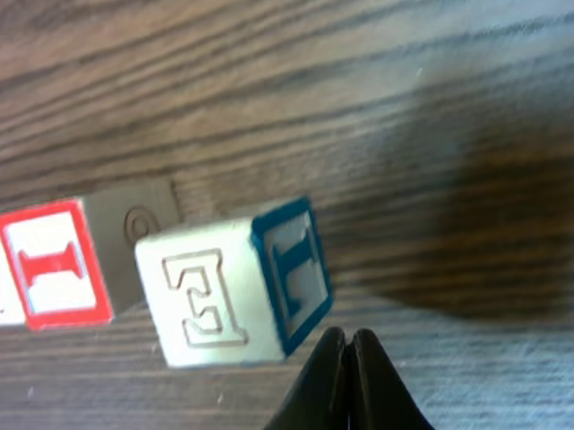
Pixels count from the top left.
How wide do my fingers need to spread to hold the whitish block @ column 234, row 275 (cm)?
4.0 cm
Guess how far the whitish block @ column 234, row 275 is from the lens. [cm]
8.8 cm
